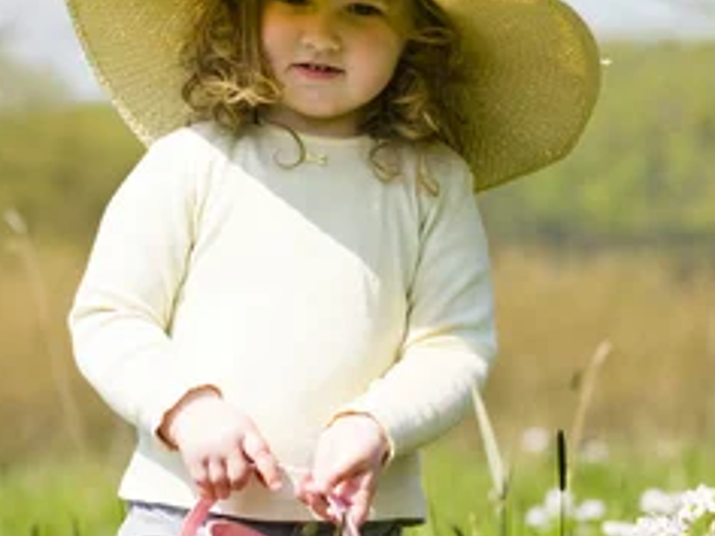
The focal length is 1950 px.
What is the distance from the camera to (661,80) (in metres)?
18.3

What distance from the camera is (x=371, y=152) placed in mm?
3393

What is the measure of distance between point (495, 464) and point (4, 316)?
20227 mm

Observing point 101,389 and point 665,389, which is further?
point 665,389

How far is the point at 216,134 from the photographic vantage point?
3.39m

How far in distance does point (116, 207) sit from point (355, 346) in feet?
1.55

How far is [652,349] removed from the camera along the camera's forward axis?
63.8 ft

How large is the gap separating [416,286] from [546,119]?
477 millimetres

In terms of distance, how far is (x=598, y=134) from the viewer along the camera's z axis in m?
26.4

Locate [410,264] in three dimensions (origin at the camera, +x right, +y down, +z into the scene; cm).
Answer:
(9, -1, 335)

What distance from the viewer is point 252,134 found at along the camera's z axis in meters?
3.39

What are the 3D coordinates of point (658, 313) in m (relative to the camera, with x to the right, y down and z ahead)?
(3.20, 0.48, 20.57)

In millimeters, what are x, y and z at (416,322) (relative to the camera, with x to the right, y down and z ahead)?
(102, 94, 3350)

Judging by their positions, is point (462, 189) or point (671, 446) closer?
point (462, 189)

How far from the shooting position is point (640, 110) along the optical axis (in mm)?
18729

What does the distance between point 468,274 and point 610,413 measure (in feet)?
53.9

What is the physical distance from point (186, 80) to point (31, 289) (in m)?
18.2

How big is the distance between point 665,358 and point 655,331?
313 mm

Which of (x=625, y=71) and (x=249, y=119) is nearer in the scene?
(x=249, y=119)

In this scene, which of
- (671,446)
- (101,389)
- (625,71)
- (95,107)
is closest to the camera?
(101,389)

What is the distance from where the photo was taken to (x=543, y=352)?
20.6 meters

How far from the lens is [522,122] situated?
144 inches

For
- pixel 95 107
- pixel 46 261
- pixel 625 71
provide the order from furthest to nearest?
pixel 95 107
pixel 46 261
pixel 625 71
